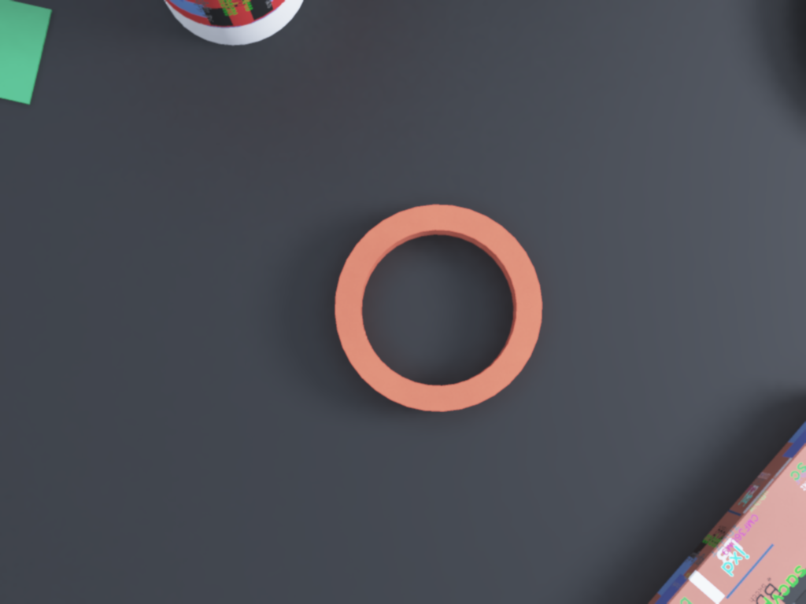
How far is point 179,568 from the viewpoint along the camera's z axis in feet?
2.712

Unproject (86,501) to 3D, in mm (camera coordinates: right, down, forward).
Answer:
(-157, 99, 828)

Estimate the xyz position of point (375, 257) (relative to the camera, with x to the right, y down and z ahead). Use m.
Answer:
(-0.014, -0.022, 0.811)

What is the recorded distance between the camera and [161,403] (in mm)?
831

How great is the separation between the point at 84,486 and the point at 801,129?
401 mm

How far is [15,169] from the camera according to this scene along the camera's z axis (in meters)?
0.837

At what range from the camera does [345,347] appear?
0.808 metres

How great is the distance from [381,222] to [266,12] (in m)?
0.114

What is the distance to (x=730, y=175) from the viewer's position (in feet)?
2.746

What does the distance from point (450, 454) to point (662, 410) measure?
10.8 cm

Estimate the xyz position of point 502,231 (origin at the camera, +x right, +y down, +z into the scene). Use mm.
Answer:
(48, -34, 811)

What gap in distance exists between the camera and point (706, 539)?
82.1cm

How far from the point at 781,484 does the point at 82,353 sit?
347 mm

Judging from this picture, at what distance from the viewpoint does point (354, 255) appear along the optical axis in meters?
0.811

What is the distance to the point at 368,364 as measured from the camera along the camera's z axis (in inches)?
31.81

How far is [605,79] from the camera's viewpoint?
84.0 centimetres

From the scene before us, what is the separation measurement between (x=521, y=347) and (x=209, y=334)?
0.156 meters

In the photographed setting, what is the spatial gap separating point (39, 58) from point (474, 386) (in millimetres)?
274
